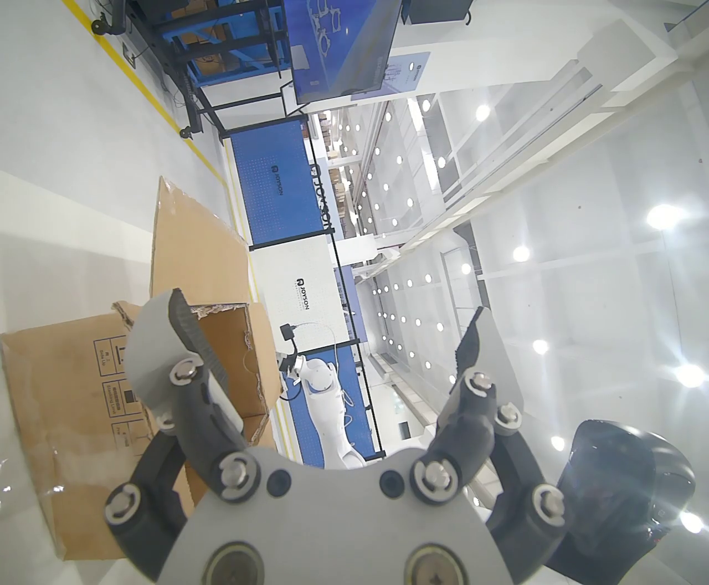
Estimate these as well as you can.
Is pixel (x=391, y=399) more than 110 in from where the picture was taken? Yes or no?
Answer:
yes
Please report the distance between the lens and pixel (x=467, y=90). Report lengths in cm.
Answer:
about 390.0 cm
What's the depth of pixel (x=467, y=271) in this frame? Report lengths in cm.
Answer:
about 506.1 cm
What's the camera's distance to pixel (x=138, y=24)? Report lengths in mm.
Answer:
about 1461 mm
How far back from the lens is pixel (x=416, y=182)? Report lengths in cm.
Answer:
about 544.7 cm
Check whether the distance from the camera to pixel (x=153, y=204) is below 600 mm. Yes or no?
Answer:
no
